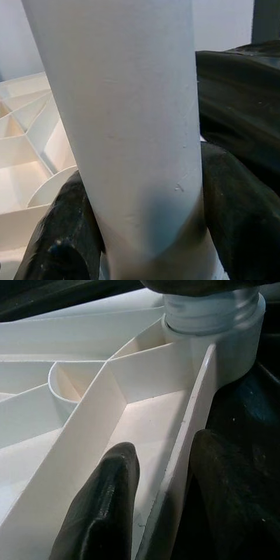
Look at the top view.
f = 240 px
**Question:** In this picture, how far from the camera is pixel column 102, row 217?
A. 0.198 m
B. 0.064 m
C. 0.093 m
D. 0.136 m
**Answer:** B. 0.064 m

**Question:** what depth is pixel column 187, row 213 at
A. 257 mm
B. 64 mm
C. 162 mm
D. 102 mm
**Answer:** B. 64 mm

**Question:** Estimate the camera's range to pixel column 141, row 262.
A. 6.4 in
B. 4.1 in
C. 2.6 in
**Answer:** C. 2.6 in

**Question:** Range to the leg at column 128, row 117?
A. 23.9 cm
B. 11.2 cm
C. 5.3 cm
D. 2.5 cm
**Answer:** C. 5.3 cm

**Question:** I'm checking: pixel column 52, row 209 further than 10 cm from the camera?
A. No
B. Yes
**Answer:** A. No

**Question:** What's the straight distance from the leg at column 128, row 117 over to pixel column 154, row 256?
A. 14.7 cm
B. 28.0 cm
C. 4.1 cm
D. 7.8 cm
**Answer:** C. 4.1 cm

